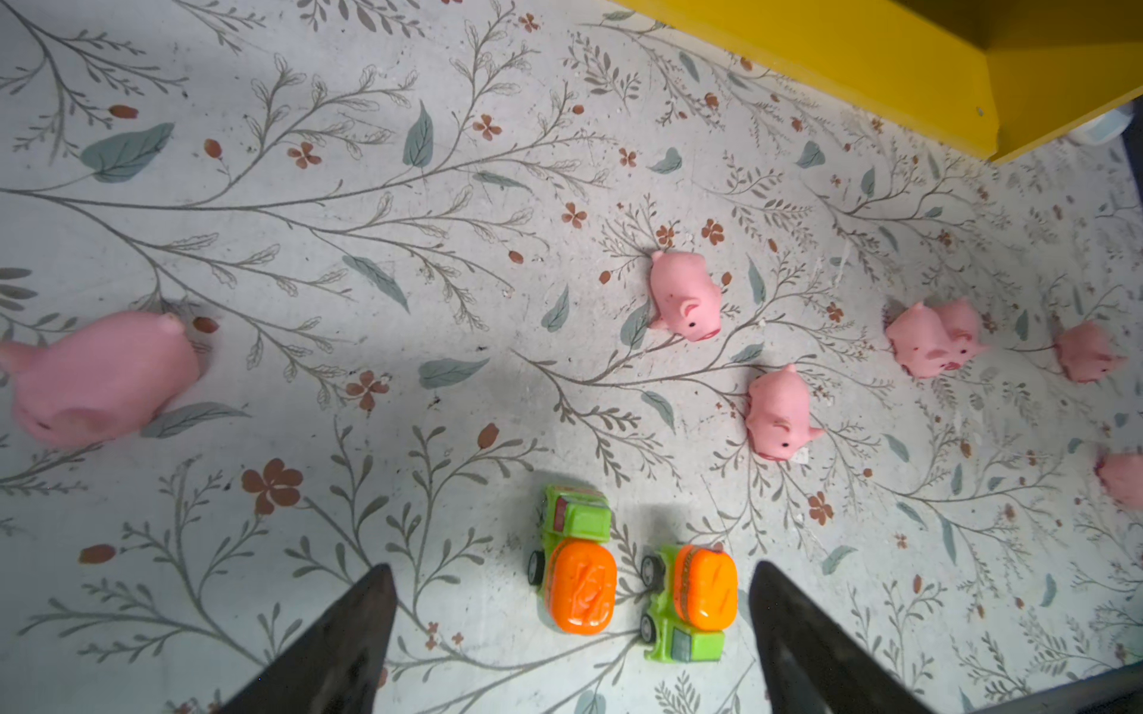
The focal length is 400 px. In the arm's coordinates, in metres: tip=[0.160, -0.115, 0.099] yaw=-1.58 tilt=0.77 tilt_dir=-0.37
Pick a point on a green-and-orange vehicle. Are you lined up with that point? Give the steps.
Green-and-orange vehicle: pixel (573, 573)
Going straight down, the gripper lands at: (501, 530)
Gap right in the picture ≈ 0.022 m
Gap up in the picture ≈ -0.011 m
Picture right, in the arm's axes = (cos(yaw), sin(yaw)) = (cos(-1.58), sin(-1.58)) = (-0.009, -1.000)
Picture up, in the arm's axes = (-sin(yaw), cos(yaw)) = (1.000, -0.009)
Move = gap right × picture right + gap up × picture up = 0.022 × (-0.009, -1.000) + (-0.011) × (1.000, -0.009) = (-0.011, -0.022) m
New position = tip + move = (0.160, -0.115) + (-0.011, -0.022) = (0.149, -0.137) m
Length of the move = √((-0.011)² + (-0.022)²) = 0.025 m
Lined up (within 0.02 m)? 0.025 ≥ 0.02, so no
